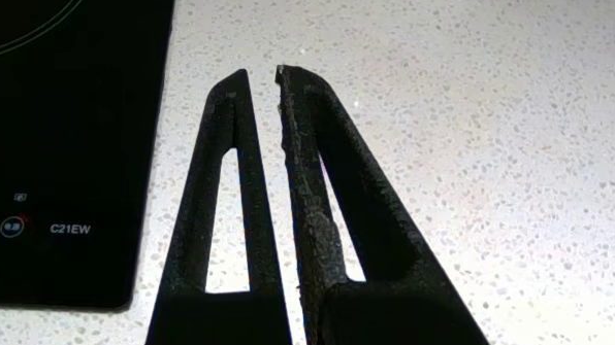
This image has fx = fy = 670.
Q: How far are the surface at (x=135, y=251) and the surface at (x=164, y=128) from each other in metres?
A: 0.082 metres
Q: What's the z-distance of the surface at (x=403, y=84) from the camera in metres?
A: 0.421 metres
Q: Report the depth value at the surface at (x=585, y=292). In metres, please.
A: 0.353 metres
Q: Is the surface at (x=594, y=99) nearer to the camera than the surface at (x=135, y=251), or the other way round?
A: the surface at (x=135, y=251)
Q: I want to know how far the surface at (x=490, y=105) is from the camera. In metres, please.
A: 0.417 metres
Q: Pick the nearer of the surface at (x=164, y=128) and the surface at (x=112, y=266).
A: the surface at (x=112, y=266)
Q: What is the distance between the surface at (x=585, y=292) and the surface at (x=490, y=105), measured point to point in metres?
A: 0.121 metres
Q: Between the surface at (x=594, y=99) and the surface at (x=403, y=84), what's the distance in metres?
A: 0.115 metres
